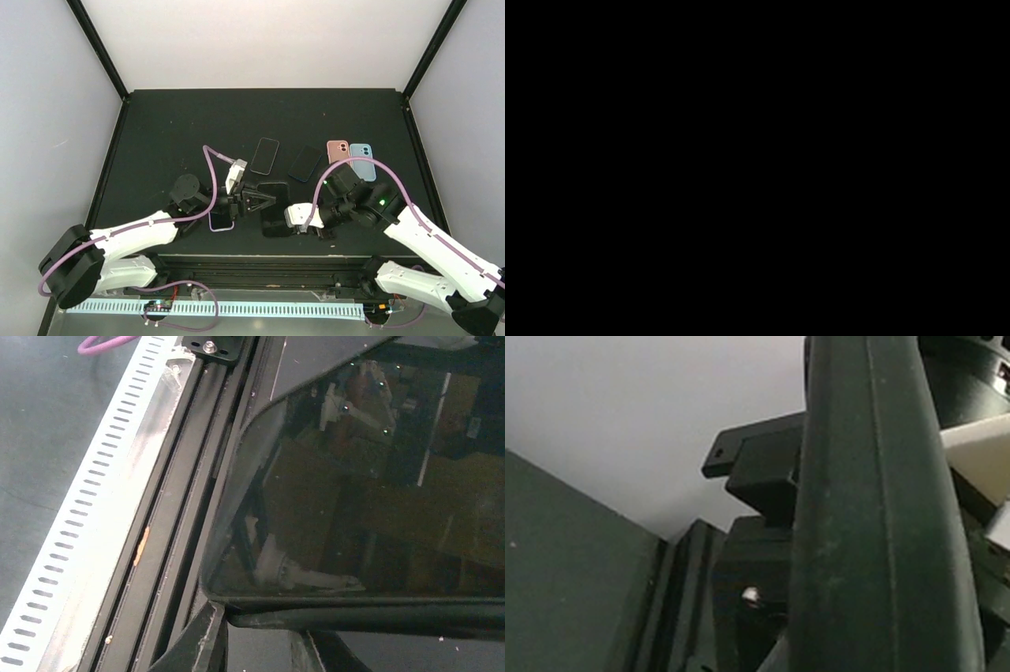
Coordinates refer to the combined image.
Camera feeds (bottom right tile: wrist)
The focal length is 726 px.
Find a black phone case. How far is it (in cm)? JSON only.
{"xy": [879, 586], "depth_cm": 6.0}
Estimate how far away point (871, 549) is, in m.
0.062
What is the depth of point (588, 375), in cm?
66.0
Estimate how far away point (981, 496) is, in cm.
17.3
